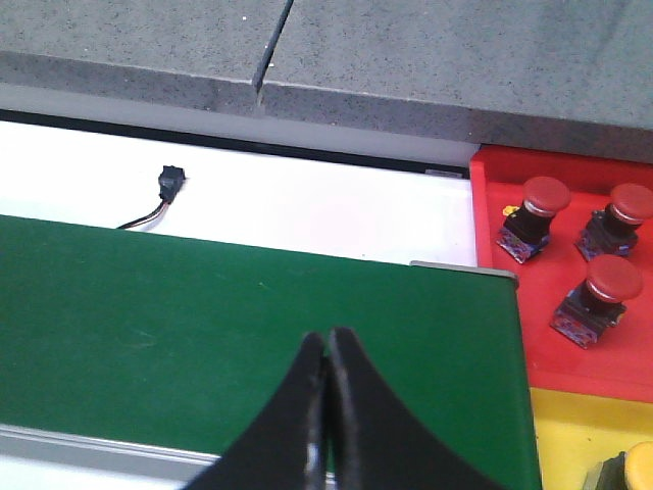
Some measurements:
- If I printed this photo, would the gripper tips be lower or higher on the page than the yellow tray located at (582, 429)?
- higher
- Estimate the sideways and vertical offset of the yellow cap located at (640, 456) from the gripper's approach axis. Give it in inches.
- 5.9 inches right, then 4.5 inches down
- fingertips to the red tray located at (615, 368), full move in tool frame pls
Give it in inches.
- 8.8 inches right, then 6.5 inches down, then 9.3 inches forward
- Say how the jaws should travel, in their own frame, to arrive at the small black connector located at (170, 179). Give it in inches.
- 6.1 inches left, then 2.0 inches down, then 15.0 inches forward
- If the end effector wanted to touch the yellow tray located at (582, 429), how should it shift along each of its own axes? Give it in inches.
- 7.2 inches right, then 7.4 inches down, then 7.7 inches forward
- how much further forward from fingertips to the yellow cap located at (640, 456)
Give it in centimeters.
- about 9.3 centimeters
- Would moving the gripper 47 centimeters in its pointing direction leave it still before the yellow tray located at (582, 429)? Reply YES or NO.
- NO
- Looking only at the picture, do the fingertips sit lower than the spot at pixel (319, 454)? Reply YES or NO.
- NO
